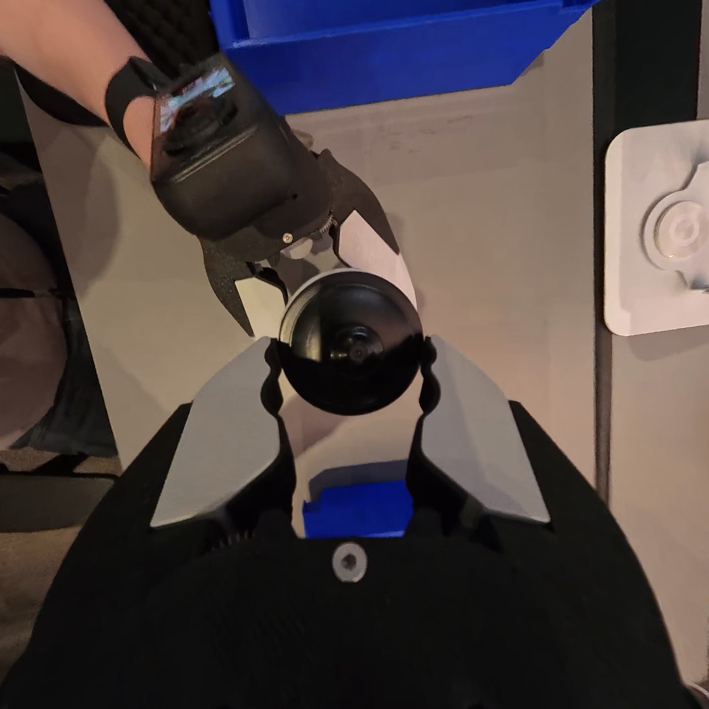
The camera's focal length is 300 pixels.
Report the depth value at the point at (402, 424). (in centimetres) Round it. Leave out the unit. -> 36
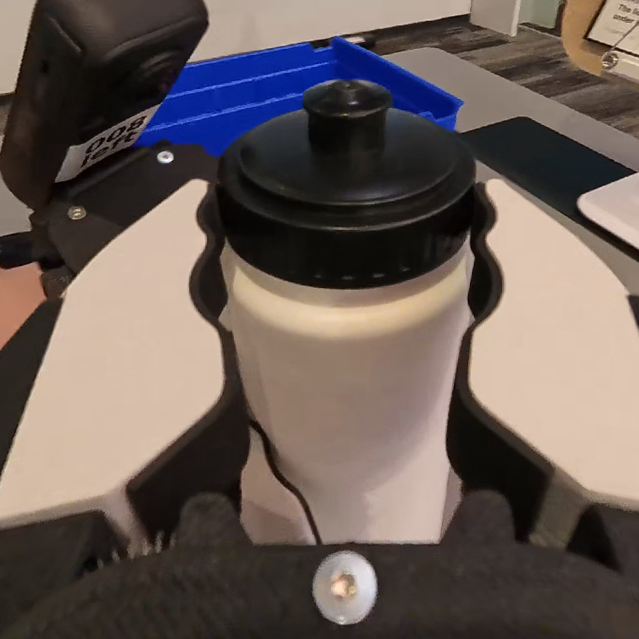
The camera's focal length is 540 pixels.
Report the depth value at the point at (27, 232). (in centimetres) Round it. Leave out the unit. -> 45
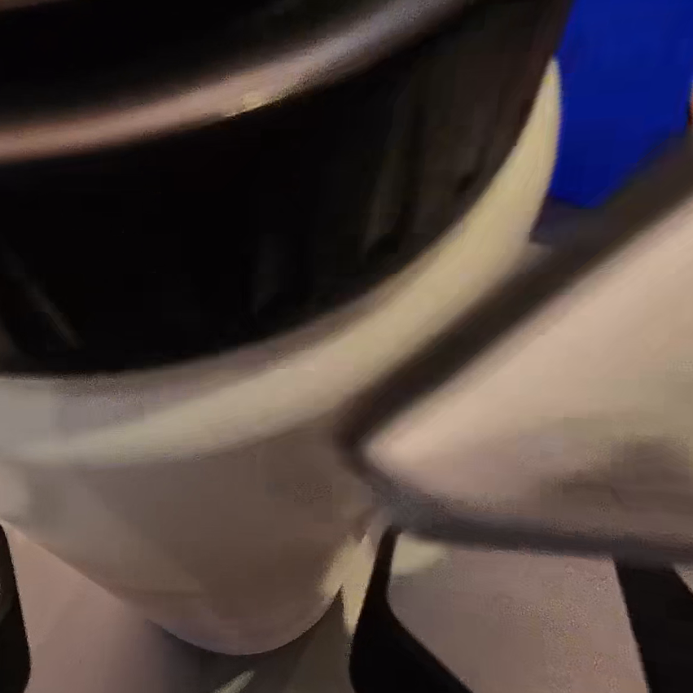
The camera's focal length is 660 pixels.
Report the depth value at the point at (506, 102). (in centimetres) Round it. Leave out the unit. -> 4
